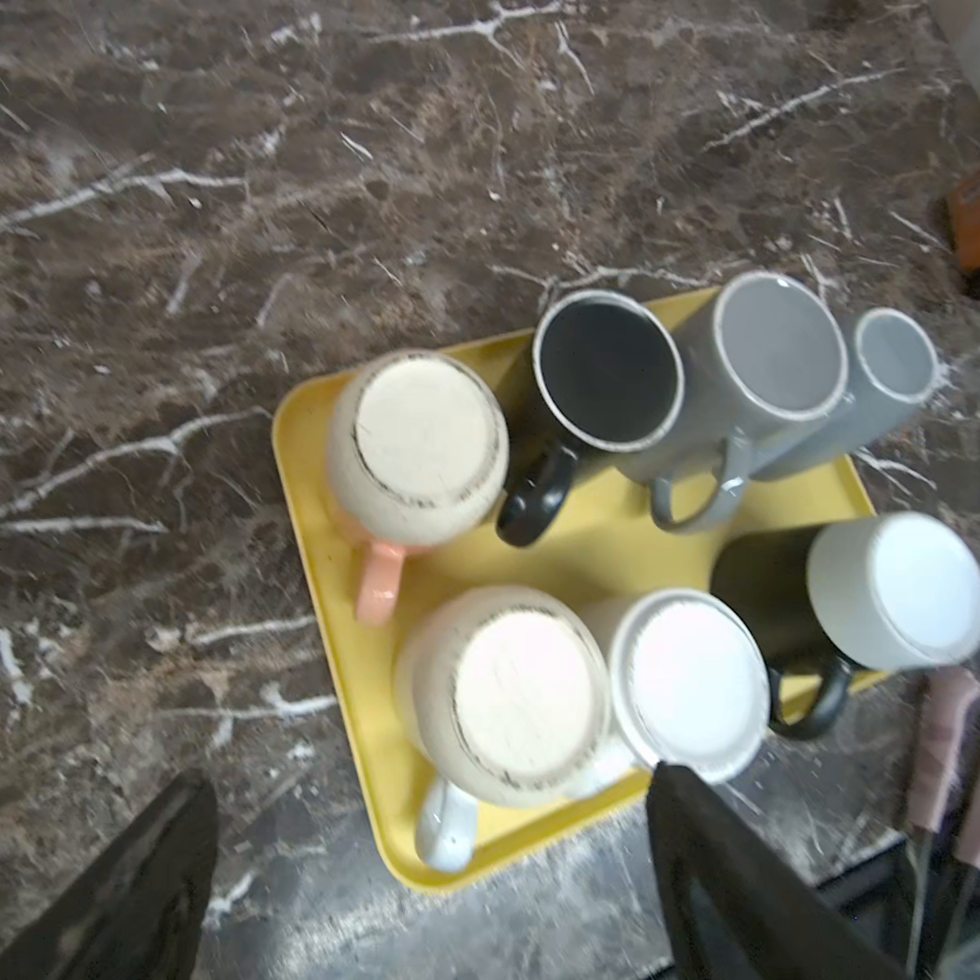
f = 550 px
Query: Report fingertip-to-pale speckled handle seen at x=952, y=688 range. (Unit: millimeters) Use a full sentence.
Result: Measured at the fingertips, my distance to the pale speckled handle seen at x=952, y=688 is 430 millimeters.
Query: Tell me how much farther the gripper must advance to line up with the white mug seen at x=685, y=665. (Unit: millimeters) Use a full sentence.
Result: For the fingertips to be even with the white mug seen at x=685, y=665, the arm must advance 132 millimeters.
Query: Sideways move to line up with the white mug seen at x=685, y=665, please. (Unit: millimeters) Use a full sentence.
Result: Lining my fingers up with the white mug seen at x=685, y=665 takes a sideways move of 121 millimeters right.
